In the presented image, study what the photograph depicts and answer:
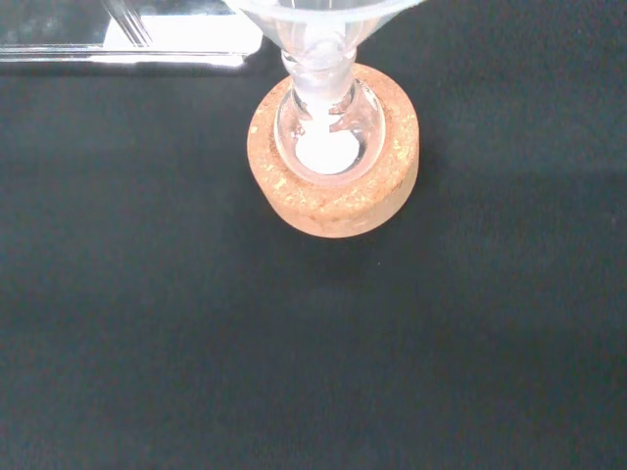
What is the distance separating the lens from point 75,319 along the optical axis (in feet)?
0.95

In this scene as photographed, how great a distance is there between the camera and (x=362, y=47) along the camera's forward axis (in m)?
0.32

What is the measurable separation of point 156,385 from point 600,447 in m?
0.19

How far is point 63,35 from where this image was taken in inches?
13.73

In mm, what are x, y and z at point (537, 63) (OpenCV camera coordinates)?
(111, -87, 303)

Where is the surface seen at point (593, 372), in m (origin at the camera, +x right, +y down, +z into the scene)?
(0.114, 0.057, 0.250)

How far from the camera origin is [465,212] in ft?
0.92

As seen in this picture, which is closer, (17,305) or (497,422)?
(497,422)

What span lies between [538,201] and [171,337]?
0.18 m

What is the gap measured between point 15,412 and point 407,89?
244 millimetres

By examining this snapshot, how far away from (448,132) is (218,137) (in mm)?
117

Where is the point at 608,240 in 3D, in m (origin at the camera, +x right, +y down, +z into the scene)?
(0.130, 0.002, 0.268)

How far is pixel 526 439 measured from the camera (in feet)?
0.80

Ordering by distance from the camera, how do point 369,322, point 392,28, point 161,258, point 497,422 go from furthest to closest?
1. point 392,28
2. point 161,258
3. point 369,322
4. point 497,422

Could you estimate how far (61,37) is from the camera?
34.8 centimetres

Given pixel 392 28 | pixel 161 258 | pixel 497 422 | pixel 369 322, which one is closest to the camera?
pixel 497 422

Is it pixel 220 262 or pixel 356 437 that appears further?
pixel 220 262

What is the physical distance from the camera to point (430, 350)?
26.2 cm

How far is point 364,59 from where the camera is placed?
317 mm

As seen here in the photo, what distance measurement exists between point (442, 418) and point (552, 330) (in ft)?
0.20

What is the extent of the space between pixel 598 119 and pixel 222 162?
184 millimetres

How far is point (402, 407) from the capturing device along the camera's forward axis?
25.5 cm

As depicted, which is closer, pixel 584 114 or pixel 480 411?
pixel 480 411
